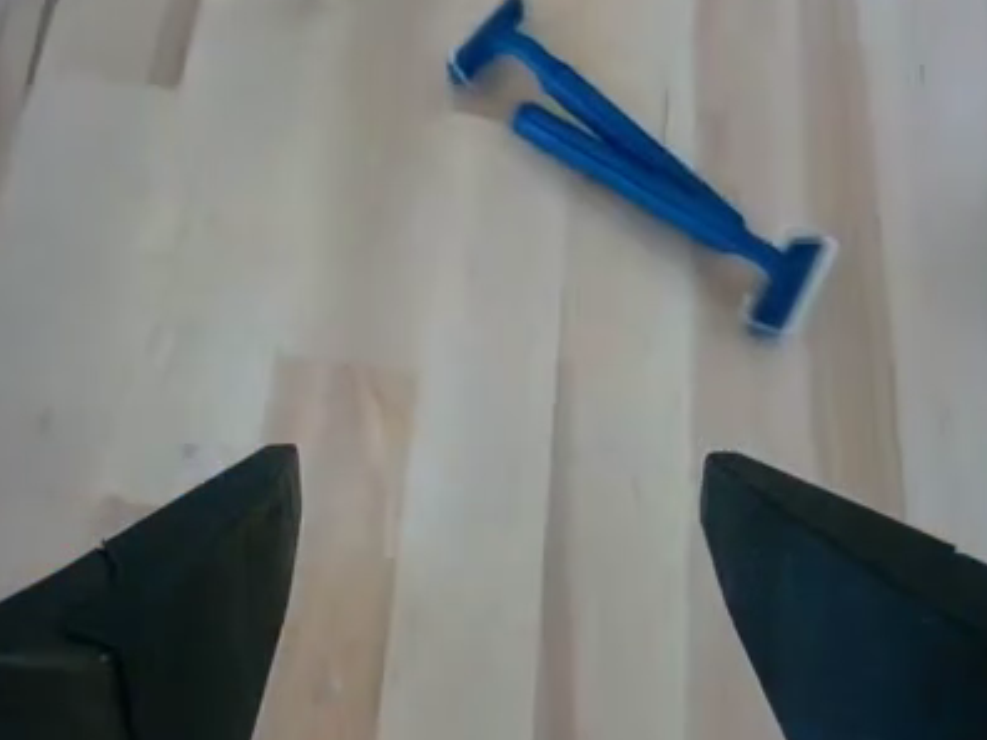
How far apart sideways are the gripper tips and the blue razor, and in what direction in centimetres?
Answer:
5.1cm right
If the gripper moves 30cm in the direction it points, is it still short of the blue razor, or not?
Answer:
no
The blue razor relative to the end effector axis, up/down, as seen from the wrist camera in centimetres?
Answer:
2.3cm up
